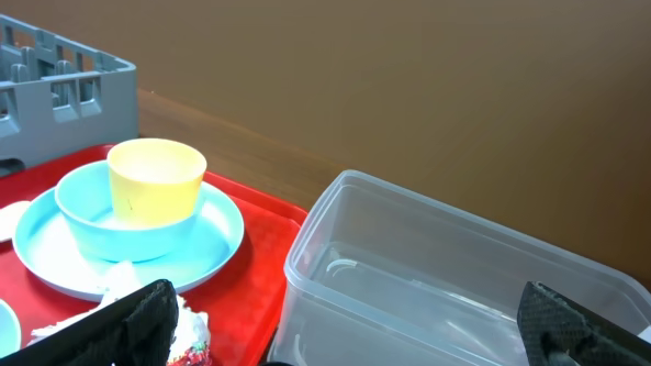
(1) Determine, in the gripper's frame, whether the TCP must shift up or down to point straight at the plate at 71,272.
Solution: down
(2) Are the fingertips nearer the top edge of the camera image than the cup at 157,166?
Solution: no
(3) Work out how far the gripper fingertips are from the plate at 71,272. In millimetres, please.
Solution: 290 millimetres
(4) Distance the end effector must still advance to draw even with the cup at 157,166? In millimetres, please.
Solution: 206 millimetres
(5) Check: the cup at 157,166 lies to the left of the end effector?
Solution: yes
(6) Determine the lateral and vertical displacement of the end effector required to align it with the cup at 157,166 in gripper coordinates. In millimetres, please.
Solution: left by 166 millimetres, down by 56 millimetres
